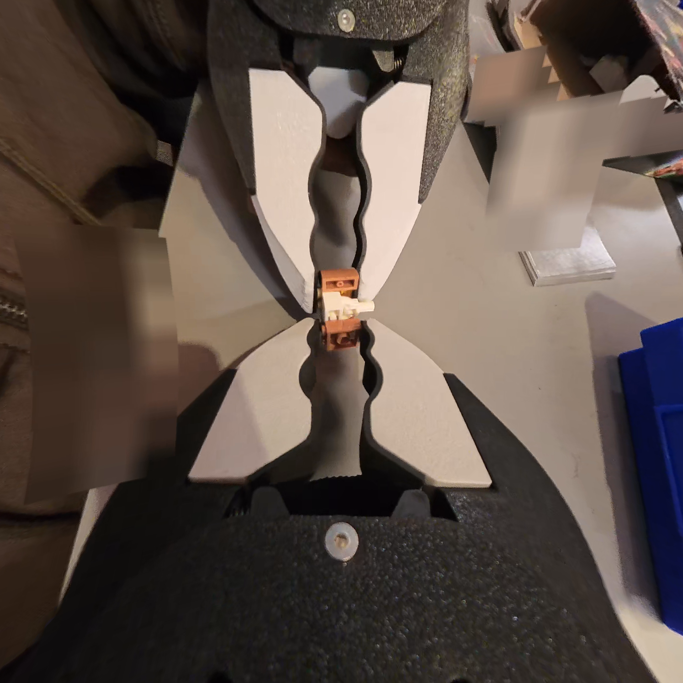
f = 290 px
Between the spot at (x=363, y=333) and the spot at (x=446, y=386), how far is it (m)? Number only.

0.042

Between the spot at (x=301, y=91) and the spot at (x=120, y=576), how far is it (m)? Number only.

0.145

Between the spot at (x=289, y=278) and the spot at (x=415, y=364), how far is it (m)? Number only.

0.071

What's the z-distance of the spot at (x=415, y=364) from the camera (m)? Number only.

0.099

From where this photo was taken, how far away is the spot at (x=446, y=386) (m)? Number only.

0.090

Is the spot at (x=120, y=576) less than 0.027 m out from the lens?

No.

